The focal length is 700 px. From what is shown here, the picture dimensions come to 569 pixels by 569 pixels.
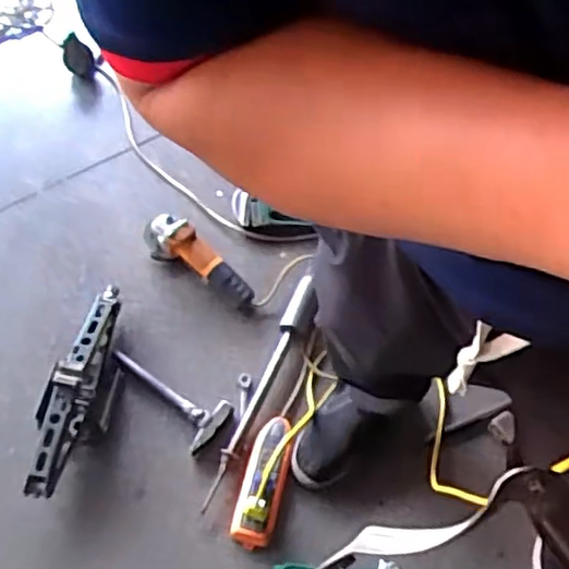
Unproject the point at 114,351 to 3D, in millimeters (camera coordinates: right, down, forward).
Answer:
(-321, 127, 1312)

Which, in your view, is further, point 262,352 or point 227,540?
point 262,352

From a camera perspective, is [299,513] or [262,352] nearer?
[299,513]

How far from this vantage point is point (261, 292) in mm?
1459

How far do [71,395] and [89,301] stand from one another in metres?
0.24

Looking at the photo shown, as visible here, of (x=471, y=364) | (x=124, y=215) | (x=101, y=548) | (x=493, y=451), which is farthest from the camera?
(x=124, y=215)

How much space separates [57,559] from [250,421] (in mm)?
404

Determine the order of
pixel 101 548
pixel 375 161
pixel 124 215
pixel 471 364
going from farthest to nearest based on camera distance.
pixel 124 215, pixel 101 548, pixel 471 364, pixel 375 161

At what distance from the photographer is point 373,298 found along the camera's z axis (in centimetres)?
60.6

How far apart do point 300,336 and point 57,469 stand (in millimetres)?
510

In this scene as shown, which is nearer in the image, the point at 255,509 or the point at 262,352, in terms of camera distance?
the point at 255,509

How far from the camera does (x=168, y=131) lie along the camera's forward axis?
0.33 m

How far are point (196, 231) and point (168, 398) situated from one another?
358 millimetres

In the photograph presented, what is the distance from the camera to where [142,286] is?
1419 millimetres

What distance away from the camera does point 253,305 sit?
4.652ft

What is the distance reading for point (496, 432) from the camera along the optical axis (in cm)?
127.3

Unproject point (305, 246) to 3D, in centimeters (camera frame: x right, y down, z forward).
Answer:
(4.5, -8.1, 150.9)

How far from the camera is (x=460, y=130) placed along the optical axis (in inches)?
9.31

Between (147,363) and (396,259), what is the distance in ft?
2.81

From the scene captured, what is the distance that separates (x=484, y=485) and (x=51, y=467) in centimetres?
75.2

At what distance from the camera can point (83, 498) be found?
1203 millimetres

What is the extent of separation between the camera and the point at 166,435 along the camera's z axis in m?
1.25

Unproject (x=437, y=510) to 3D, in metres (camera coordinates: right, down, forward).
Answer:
(0.268, 0.396, 1.224)
